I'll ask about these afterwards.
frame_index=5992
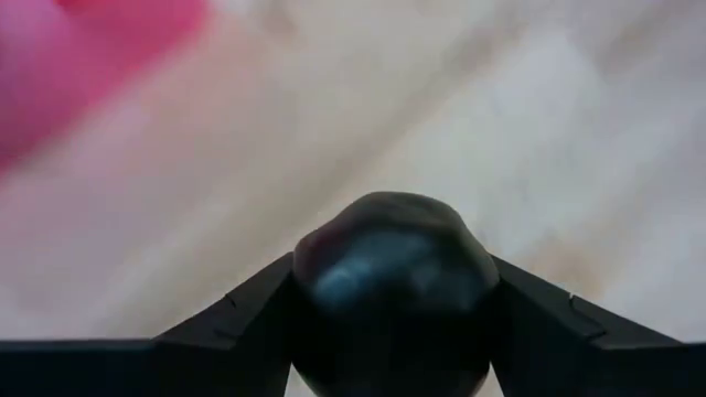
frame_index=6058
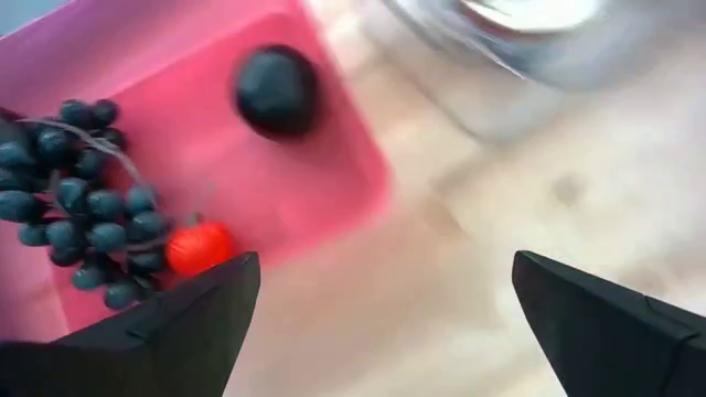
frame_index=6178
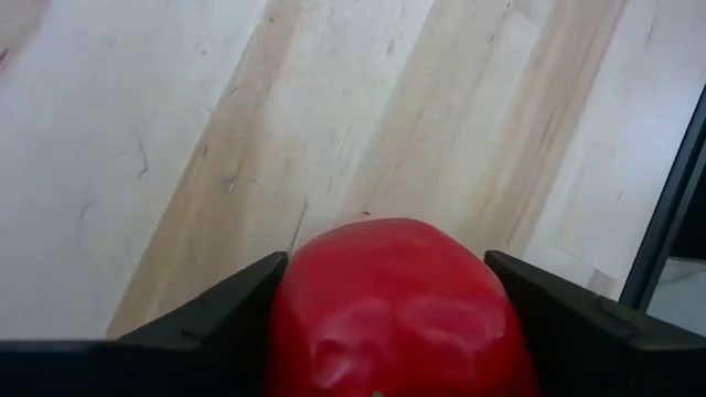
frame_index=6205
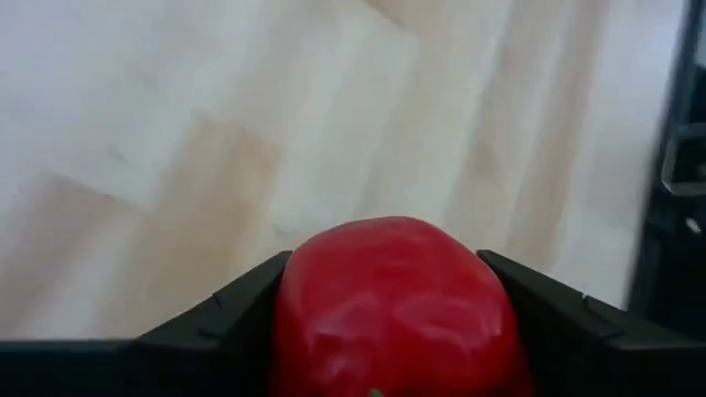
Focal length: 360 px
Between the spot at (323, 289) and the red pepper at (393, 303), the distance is 1.5 centimeters.
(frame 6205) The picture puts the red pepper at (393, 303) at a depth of 6.9 centimeters.
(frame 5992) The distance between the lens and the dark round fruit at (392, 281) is 7.8 centimeters.
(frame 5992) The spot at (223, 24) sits 21.4 centimeters from the camera.
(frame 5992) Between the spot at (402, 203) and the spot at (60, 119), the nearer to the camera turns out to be the spot at (402, 203).
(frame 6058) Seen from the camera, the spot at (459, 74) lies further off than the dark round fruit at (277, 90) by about 3.6 centimeters.
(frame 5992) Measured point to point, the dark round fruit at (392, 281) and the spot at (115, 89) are 22.5 centimeters apart.
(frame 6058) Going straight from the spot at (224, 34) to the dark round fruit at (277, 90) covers 10.1 centimeters.
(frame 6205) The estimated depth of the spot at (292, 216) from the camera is 17.0 centimeters.
